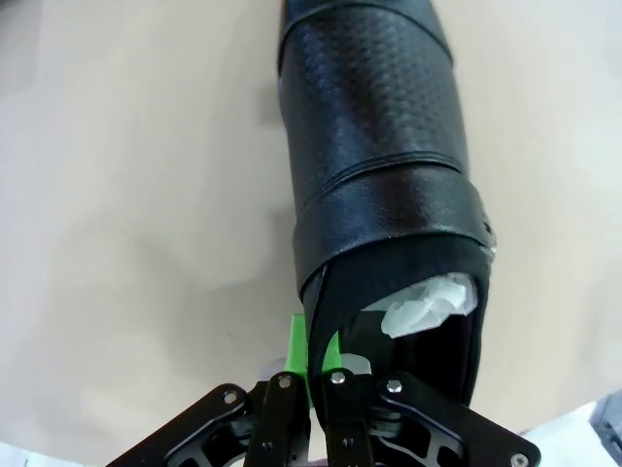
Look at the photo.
camera-nearest of point (x=366, y=187) and the tan counter at (x=126, y=195): point (x=366, y=187)
the tan counter at (x=126, y=195) to the crumpled white paper at (x=429, y=305) straight line (centimetres): 17
viewer distance to the crumpled white paper at (x=429, y=305) (centimetres): 12
